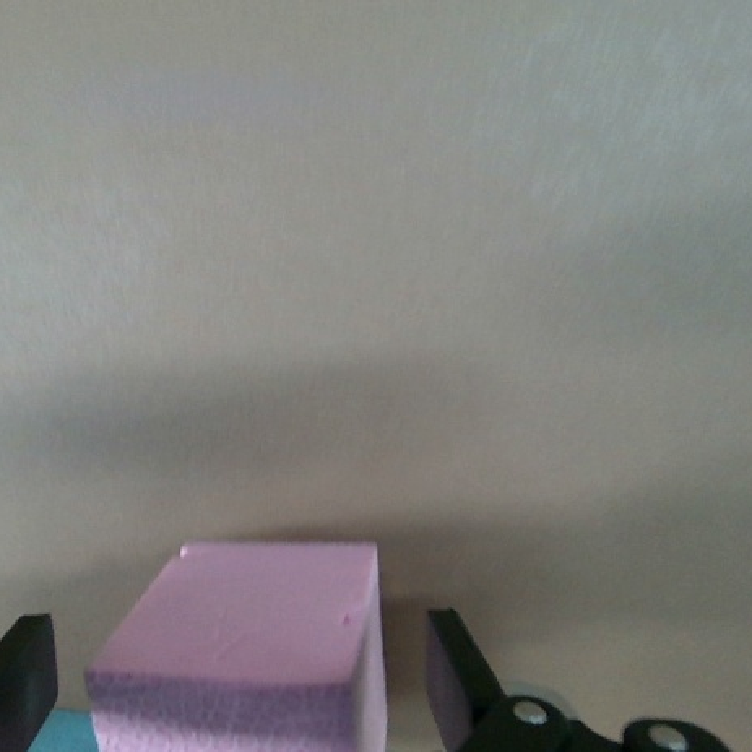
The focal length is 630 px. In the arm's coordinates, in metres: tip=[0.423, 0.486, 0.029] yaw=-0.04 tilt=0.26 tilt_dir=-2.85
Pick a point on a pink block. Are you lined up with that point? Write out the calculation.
Pink block: at (249, 650)
Going straight down, the gripper lands at: (242, 621)
Offset right in the image ≈ 0.009 m
Offset up in the image ≈ 0.007 m, after correcting for the viewing angle (in raw pixels, the point is below the landing spot)
Image right, in the arm's axes = (cos(yaw), sin(yaw)) = (cos(-0.04), sin(-0.04)) = (0.999, -0.040)
Image up, in the arm's axes = (-sin(yaw), cos(yaw)) = (0.040, 0.999)
Move = offset right × image right + offset up × image up = 0.009 × (0.999, -0.040) + 0.007 × (0.040, 0.999) = (0.009, 0.007) m
Target = tip + move = (0.423, 0.486) + (0.009, 0.007) = (0.432, 0.493) m
Length of the move = √(0.009² + 0.007²) = 0.011 m
Lined up (within 0.02 m)? 0.011 < 0.02, so yes
